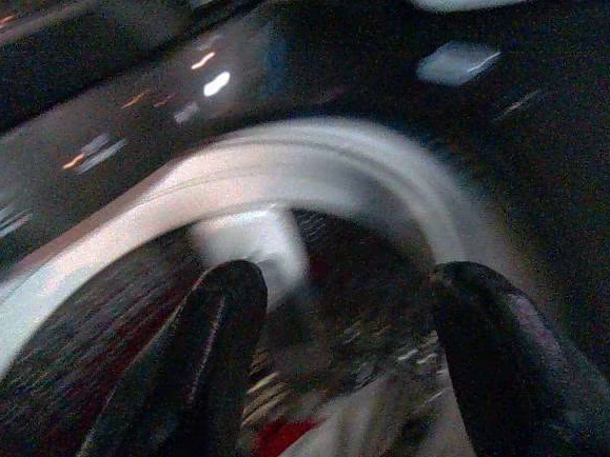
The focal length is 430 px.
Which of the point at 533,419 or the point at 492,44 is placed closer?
the point at 533,419

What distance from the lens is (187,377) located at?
64mm

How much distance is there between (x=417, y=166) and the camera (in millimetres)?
336

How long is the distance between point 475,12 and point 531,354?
0.243 meters

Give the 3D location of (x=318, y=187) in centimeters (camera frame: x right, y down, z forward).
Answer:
(1.3, -3.8, 40.3)

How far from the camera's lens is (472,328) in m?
0.077

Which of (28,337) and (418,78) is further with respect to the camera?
(28,337)

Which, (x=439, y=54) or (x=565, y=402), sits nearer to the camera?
(x=565, y=402)

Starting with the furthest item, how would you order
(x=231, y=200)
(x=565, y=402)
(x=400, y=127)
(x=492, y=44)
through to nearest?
(x=231, y=200) → (x=400, y=127) → (x=492, y=44) → (x=565, y=402)

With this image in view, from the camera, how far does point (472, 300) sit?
0.079m

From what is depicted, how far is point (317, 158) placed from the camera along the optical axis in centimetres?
38.4

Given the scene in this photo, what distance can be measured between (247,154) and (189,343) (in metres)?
0.335

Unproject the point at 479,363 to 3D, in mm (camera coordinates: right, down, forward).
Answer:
(30, 24, 74)

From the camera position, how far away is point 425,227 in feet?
1.117

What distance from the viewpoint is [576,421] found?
5.6 centimetres

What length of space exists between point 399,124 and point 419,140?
0.064 ft

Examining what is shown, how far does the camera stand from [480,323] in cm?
7.5

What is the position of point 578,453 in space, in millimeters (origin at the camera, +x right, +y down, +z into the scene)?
(35, 29, 54)

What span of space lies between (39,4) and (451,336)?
11.06 inches

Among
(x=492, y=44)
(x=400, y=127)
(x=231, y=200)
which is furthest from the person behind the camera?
(x=231, y=200)

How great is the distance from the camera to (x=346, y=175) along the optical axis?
38.0 cm

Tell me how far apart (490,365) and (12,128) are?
0.296m
